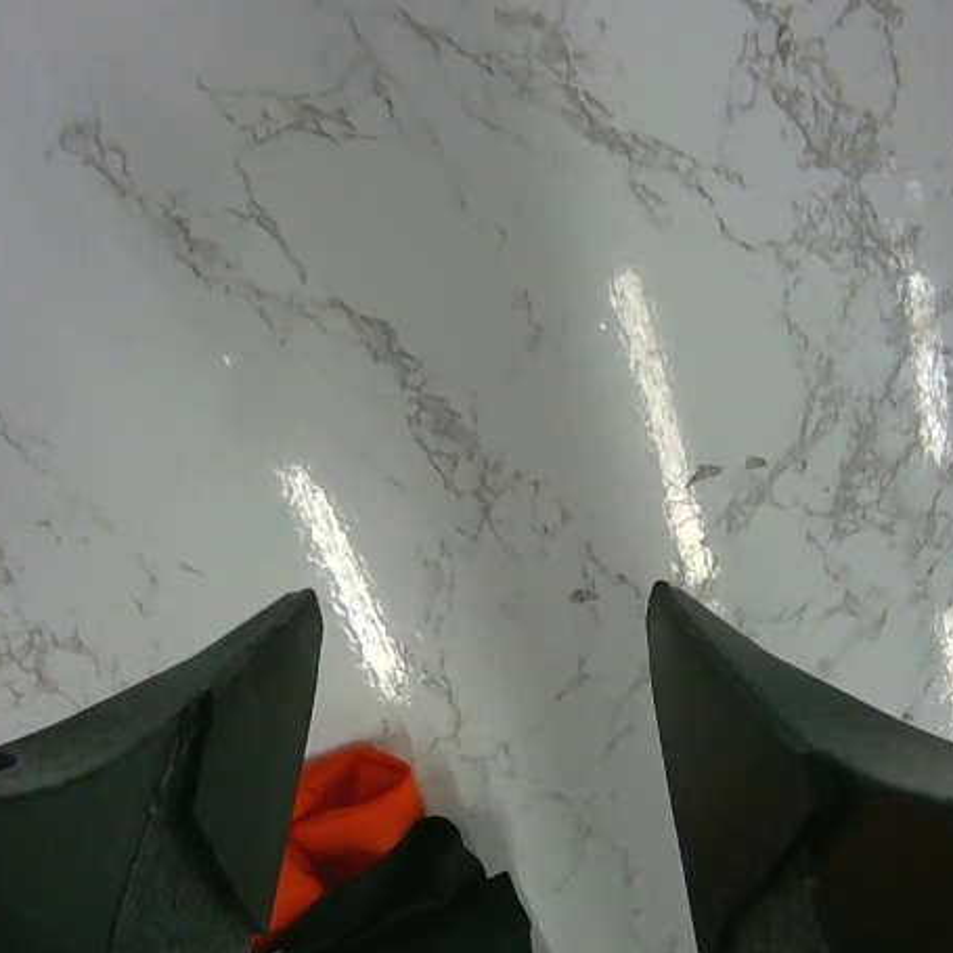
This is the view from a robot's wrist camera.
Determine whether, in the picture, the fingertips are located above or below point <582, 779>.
above
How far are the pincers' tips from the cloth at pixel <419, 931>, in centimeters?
19.0 cm
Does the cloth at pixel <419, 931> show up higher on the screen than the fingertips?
no
